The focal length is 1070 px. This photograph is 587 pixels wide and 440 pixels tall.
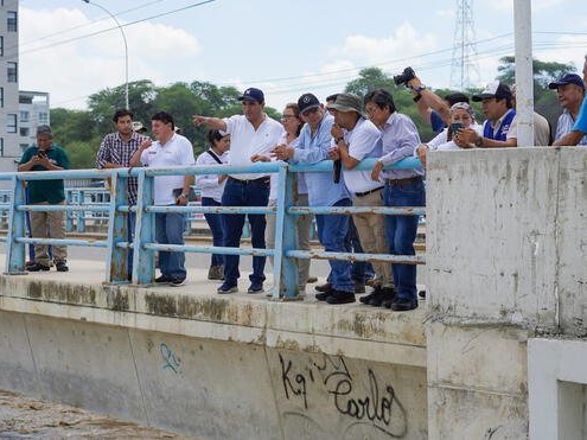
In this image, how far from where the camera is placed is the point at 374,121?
6.89 metres

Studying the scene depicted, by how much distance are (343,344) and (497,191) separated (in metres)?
1.50

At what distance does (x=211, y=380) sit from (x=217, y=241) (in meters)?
1.92

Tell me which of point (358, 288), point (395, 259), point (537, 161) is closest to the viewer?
point (537, 161)

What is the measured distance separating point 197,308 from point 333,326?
129 cm

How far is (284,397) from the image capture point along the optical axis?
6.85m

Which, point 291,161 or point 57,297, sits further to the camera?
point 57,297

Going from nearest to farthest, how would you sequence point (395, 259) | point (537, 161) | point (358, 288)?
point (537, 161) < point (395, 259) < point (358, 288)

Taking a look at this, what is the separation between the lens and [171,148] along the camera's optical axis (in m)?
9.12

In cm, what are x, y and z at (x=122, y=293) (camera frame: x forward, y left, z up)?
(791, 127, -55)

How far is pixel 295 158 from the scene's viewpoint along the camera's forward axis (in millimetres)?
6981

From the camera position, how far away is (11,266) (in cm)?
953

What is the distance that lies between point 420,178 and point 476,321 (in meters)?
1.54

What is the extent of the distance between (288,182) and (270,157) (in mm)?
1066

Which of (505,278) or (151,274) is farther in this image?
(151,274)

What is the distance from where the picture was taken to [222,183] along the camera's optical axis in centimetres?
953

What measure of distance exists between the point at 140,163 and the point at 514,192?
506 cm

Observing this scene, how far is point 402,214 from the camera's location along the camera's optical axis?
6.14m

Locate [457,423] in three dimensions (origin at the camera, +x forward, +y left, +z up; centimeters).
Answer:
(534, -82, -102)

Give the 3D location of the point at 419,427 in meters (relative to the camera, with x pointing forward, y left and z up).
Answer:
(6.04, -0.71, -1.17)

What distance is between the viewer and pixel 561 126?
22.6 feet

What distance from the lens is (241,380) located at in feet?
23.4

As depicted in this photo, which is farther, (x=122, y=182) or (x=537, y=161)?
(x=122, y=182)
